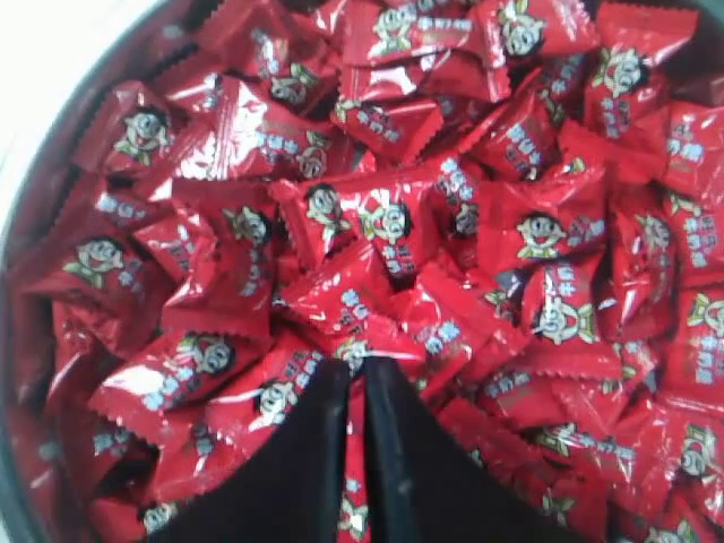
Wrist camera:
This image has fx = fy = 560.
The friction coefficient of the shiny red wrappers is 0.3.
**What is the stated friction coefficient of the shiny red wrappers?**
0.3

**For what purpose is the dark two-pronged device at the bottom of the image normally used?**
It is normally used to grasp and pick up objects.

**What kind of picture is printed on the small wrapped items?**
A smiling cartoon character

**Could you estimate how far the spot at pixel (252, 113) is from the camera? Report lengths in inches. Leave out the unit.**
6.4

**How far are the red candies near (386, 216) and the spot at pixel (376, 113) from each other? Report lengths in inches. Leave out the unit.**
1.2

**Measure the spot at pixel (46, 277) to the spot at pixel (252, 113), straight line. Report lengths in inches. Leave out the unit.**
2.8

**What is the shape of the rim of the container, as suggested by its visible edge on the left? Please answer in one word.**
Round

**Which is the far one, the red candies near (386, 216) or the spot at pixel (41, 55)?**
spot at pixel (41, 55)

